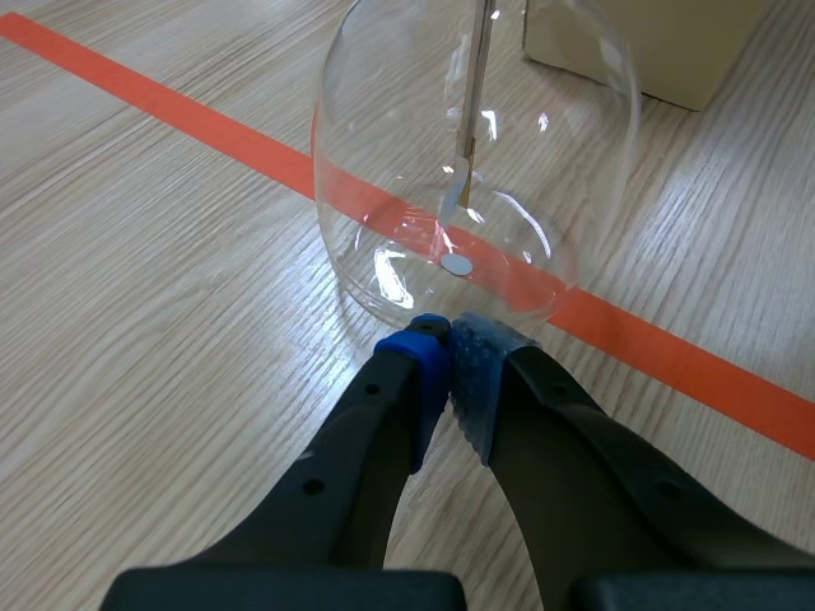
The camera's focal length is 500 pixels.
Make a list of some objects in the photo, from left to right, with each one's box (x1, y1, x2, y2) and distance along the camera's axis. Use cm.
1. red tape strip: [0, 13, 815, 460], 15.7 cm
2. cardboard box: [523, 0, 765, 109], 22.6 cm

